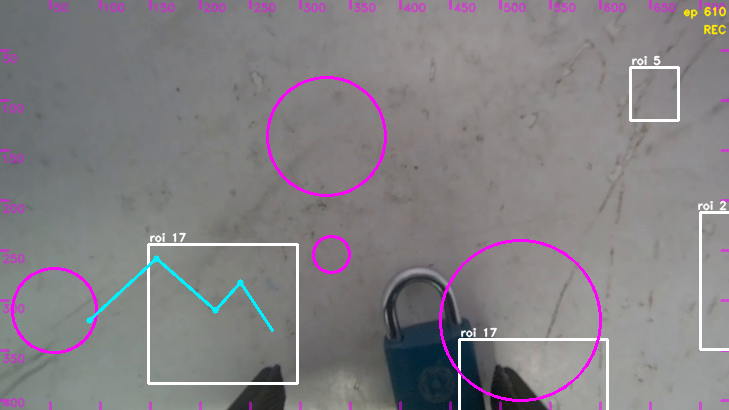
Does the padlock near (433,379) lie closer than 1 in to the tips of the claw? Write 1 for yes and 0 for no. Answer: 1
